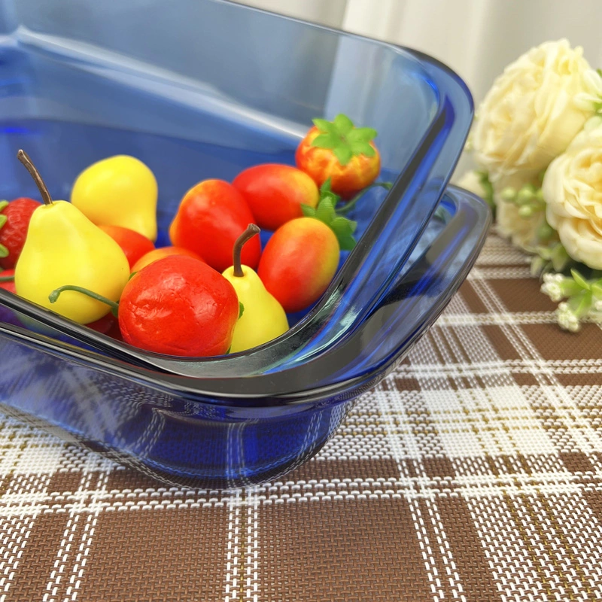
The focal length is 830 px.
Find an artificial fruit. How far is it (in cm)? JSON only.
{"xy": [253, 302], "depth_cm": 24.3}
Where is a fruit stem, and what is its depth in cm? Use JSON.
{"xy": [85, 292], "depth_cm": 23.0}
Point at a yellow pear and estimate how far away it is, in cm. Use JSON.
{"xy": [68, 259], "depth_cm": 24.0}
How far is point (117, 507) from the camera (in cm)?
24.1
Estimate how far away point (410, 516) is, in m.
0.244
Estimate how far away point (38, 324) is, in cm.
19.8
